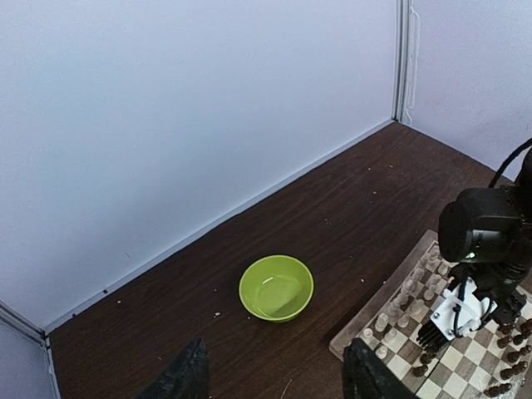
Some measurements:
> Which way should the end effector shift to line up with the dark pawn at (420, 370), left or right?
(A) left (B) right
(B)
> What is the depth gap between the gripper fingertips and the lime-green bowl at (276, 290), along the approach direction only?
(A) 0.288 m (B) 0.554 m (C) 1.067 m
(A)
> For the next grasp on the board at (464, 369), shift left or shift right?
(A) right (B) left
(A)
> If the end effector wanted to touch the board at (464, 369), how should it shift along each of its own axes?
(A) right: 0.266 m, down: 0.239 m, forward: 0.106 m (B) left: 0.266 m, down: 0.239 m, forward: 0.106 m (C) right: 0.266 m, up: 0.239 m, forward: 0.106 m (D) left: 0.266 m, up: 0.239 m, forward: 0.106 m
(A)
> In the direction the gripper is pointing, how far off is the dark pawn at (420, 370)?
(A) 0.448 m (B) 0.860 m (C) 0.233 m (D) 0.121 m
(D)
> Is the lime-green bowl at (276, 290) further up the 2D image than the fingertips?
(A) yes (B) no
(A)
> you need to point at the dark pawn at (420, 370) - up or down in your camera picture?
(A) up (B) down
(B)
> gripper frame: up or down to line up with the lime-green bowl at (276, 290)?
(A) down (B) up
(A)
